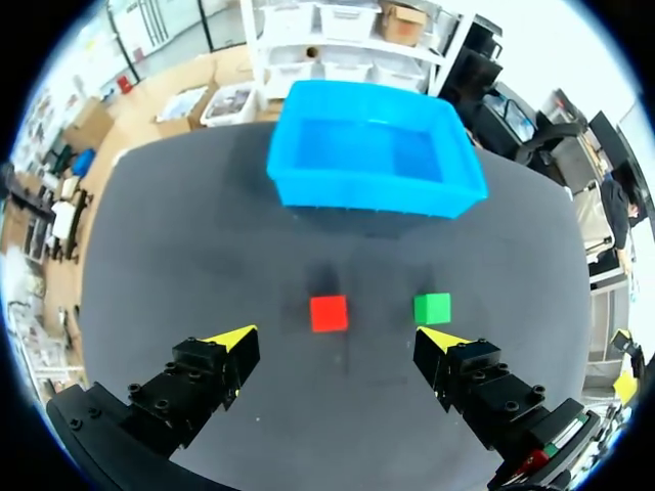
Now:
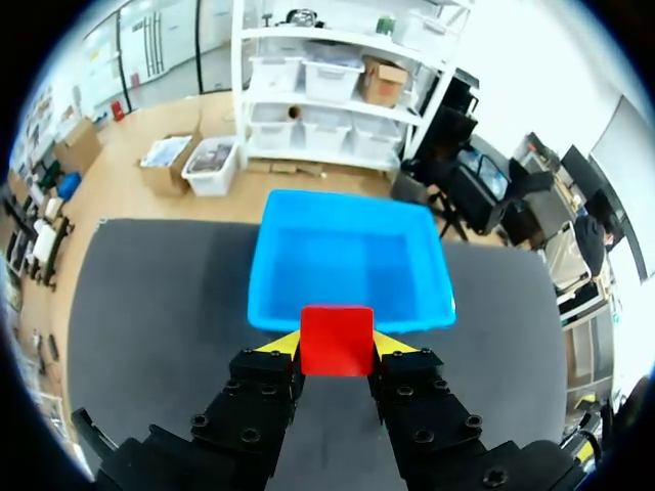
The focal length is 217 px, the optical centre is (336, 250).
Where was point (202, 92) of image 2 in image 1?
[212, 50]
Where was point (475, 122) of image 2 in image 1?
[500, 67]
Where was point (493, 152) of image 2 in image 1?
[520, 101]
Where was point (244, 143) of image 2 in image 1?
[262, 87]
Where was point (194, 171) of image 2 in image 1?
[213, 116]
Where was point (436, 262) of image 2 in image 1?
[462, 144]
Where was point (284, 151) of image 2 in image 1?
hidden
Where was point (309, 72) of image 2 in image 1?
[324, 14]
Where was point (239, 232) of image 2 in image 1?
[260, 130]
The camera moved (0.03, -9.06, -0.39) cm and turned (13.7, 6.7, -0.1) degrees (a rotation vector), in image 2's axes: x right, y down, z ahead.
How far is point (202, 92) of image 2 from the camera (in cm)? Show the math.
Match in image 1: (212, 50)
Lens distortion: too large to triangulate
Depth ≈ 193.5 cm
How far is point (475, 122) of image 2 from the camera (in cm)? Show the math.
Match in image 1: (500, 67)
Lens distortion: too large to triangulate
Depth ≈ 107.7 cm
